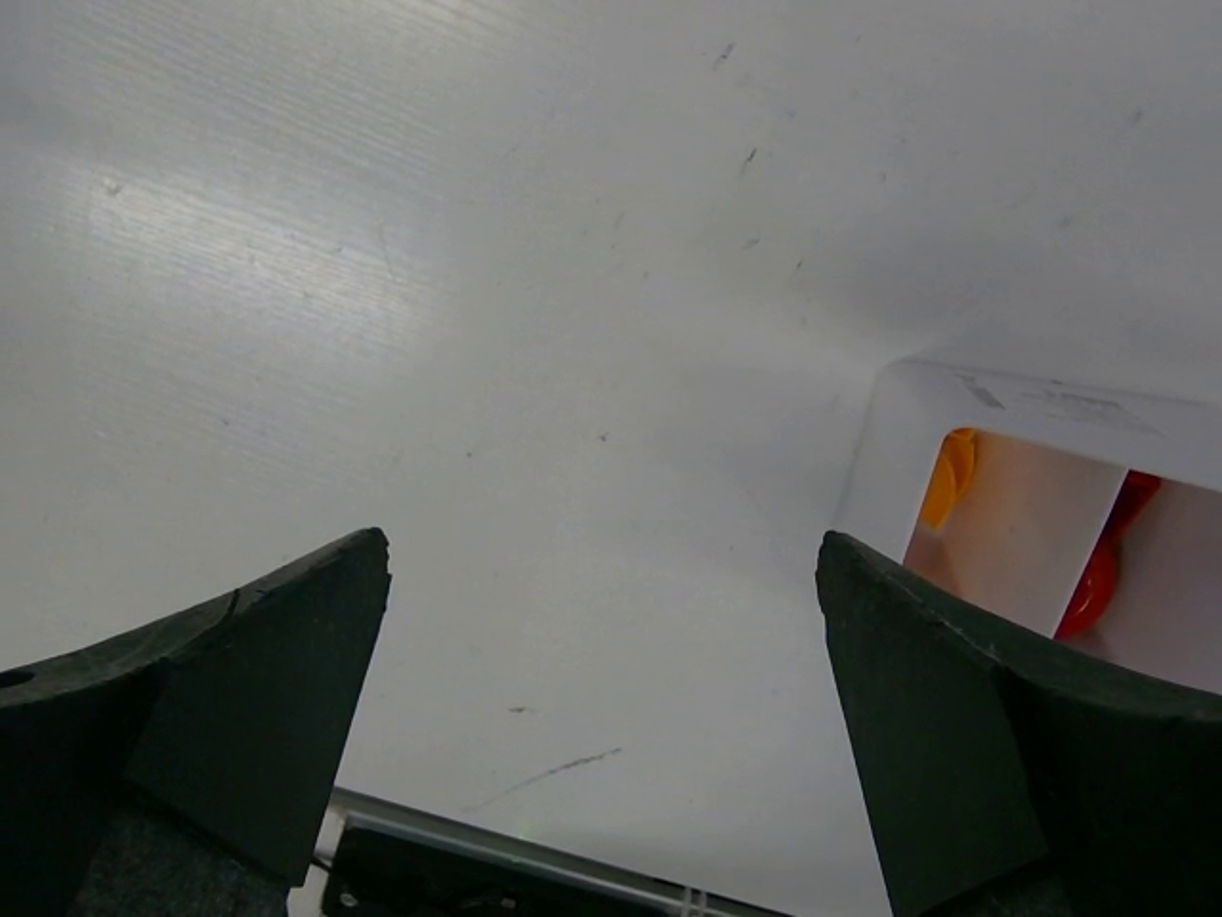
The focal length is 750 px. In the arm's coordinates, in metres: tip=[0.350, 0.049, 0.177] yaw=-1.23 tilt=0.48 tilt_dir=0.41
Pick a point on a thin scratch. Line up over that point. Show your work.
Thin scratch: pixel (579, 763)
Spot straight below the gripper: (631, 340)
Error right in the image ≈ -0.027 m
Error up in the image ≈ -0.228 m
Image right, in the arm's axes = (cos(yaw), sin(yaw)) = (cos(-1.23), sin(-1.23)) = (0.334, -0.942)
Image up, in the arm's axes = (-sin(yaw), cos(yaw)) = (0.942, 0.334)
Move = error right · image right + error up · image up = -0.027 · (0.334, -0.942) + (-0.228) · (0.942, 0.334) = (-0.224, -0.051) m
New position = tip + move = (0.350, 0.049) + (-0.224, -0.051) = (0.126, -0.002) m
Distance to move = √((-0.224)² + (-0.051)²) = 0.230 m
Lined up before the move (within 0.02 m)? 0.230 ≥ 0.02, so no
